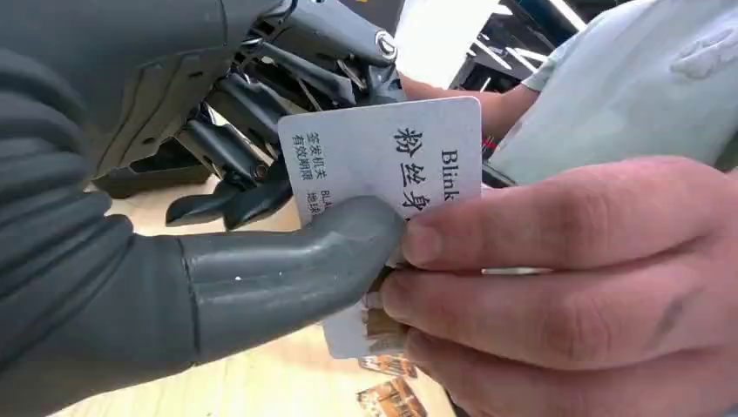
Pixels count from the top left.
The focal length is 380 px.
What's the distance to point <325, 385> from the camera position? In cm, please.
38.8

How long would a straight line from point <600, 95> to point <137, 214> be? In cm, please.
61.2

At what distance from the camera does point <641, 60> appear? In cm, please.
47.4

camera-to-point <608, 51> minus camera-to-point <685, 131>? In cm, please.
10.6

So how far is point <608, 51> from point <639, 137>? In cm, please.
15.2

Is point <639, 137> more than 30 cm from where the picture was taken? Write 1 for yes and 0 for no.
1

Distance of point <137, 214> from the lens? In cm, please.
45.0

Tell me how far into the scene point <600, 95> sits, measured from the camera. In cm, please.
50.3

